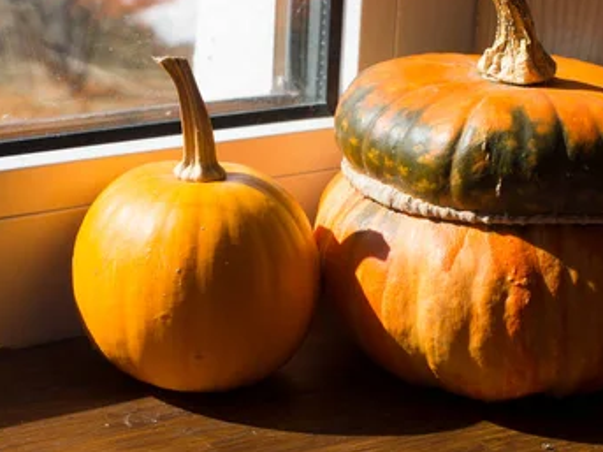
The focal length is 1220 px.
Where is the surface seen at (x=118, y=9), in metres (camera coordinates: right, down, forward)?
(-0.16, -0.19, 1.09)

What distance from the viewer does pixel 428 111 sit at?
93 centimetres

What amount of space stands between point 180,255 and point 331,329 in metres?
0.28

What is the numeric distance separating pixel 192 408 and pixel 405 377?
0.17 meters

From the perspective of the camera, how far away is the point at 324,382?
1.03 metres

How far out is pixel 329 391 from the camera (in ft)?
3.33

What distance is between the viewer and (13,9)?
3.39 ft

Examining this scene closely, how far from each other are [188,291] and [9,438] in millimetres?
176

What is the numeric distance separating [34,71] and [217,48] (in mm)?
191

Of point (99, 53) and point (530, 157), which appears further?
point (99, 53)

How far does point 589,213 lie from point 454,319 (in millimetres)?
129

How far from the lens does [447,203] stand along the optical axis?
3.05ft

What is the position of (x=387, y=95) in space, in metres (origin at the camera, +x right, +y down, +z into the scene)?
(0.07, -0.10, 0.98)

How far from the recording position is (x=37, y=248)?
1.06 metres

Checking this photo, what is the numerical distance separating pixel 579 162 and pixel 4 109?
0.49m

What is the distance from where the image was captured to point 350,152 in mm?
1002

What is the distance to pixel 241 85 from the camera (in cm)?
118

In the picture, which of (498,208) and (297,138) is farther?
(297,138)

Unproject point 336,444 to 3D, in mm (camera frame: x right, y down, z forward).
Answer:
(27, 166, 926)

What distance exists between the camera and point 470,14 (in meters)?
1.22
